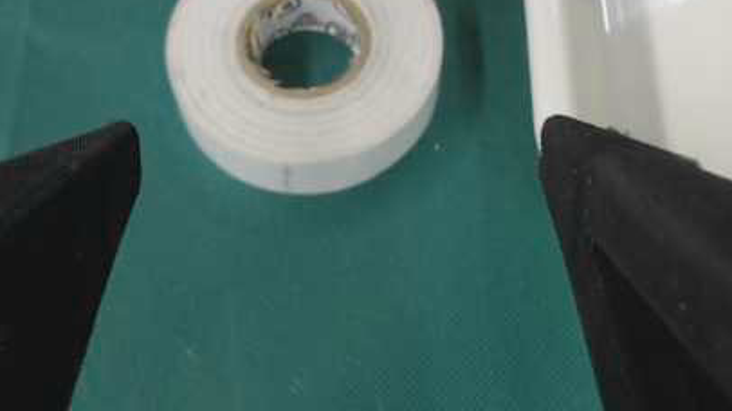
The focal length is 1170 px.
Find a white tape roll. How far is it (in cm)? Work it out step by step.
Location: (285, 139)
Endpoints: (166, 62), (440, 62)
Size in the image = 440 - 166 = 274 px
Physical size: about 7.3 cm
Depth = focal length * physical size / size in the image = 1170 * 7.3 / 274 = 31.2 cm
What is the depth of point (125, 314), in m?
0.298
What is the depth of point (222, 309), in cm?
29.8
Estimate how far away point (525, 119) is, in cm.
32.5
